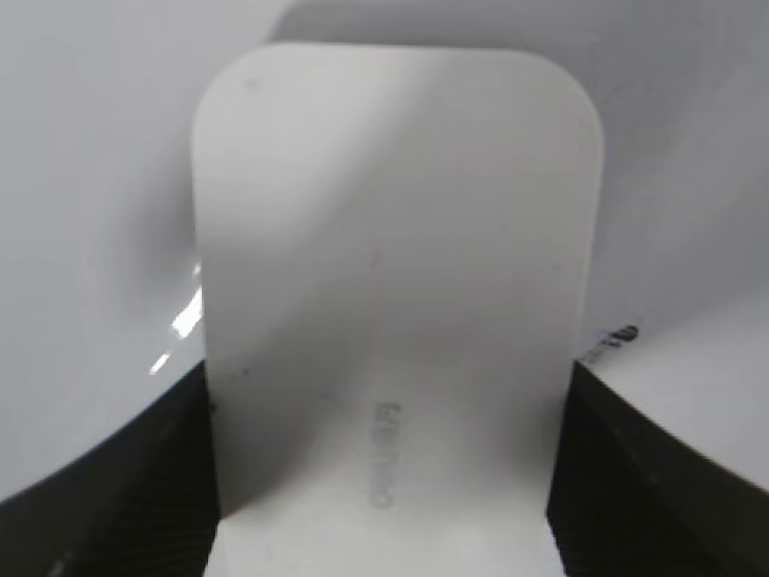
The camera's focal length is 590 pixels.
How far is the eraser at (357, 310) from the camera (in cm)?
9.6
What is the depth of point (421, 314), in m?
0.096
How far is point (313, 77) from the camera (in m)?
0.085
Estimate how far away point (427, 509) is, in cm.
10.7
